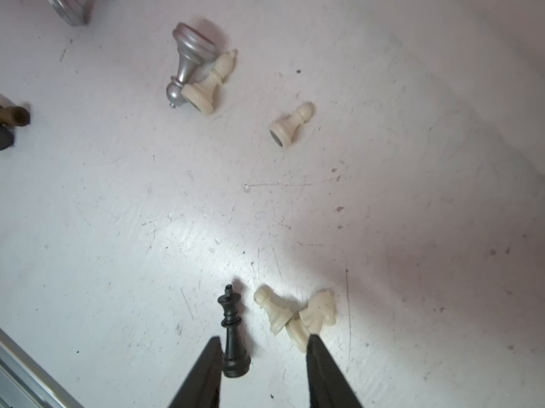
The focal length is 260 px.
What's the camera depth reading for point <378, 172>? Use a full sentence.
The camera is separated from point <378, 172> by 142 mm.
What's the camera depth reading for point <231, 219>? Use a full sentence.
The camera is separated from point <231, 219> by 161 mm.
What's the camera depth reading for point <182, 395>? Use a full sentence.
The camera is separated from point <182, 395> by 67 mm.
